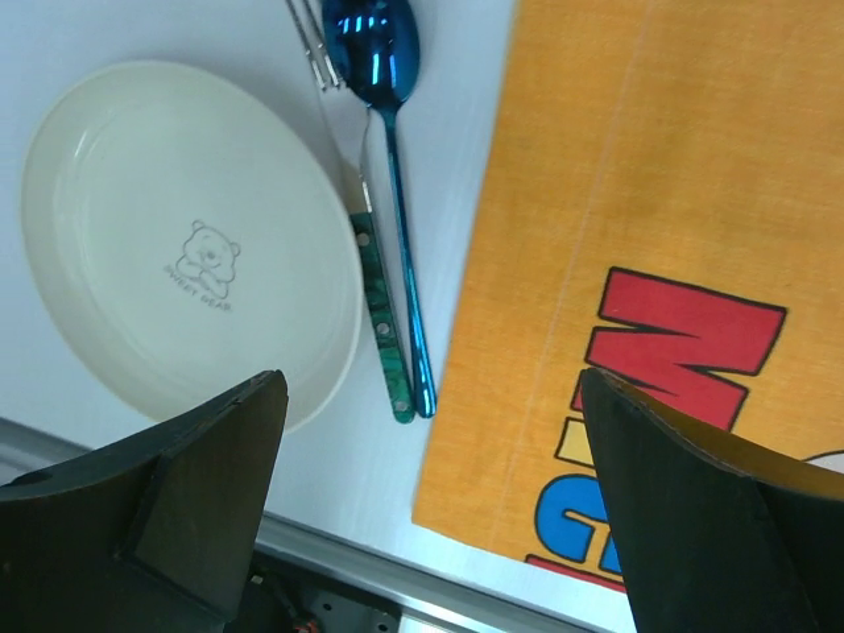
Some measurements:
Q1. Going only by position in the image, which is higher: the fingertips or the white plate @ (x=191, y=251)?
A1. The white plate @ (x=191, y=251)

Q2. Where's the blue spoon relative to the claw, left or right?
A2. Left

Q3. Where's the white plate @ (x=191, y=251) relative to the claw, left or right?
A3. Left

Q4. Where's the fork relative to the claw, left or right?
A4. Left

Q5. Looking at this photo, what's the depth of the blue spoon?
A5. ~7.8 in

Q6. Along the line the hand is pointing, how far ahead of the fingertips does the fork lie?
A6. ~5.6 in

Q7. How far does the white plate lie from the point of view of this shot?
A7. ~11.1 in

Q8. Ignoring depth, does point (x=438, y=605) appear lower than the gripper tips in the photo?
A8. Yes

